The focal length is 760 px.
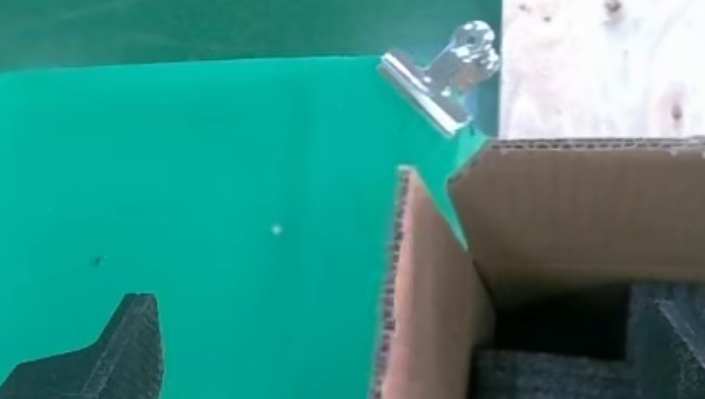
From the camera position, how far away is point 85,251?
0.560m

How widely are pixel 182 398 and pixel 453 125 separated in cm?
26.0

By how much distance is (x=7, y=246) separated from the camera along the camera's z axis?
22.79 inches

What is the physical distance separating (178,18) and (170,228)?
0.163 meters

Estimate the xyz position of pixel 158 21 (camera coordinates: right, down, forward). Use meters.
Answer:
(-0.148, -0.134, 0.590)

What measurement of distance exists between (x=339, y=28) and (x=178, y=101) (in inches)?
5.08

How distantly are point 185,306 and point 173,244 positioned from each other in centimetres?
4.7

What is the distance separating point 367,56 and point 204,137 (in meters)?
0.130

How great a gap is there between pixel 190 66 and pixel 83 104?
9.4 cm

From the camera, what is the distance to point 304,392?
0.482 meters

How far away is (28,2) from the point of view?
630mm

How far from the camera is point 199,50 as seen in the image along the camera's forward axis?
0.575m

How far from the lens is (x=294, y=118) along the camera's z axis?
53.5 centimetres

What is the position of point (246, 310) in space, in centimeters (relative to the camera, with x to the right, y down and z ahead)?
(-7.2, 7.6, 50.9)

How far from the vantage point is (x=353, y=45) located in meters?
0.539

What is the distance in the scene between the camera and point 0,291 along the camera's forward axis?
57.3 centimetres

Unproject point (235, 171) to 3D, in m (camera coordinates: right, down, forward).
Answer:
(-0.083, -0.018, 0.539)

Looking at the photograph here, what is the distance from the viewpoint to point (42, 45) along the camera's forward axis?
0.616 meters
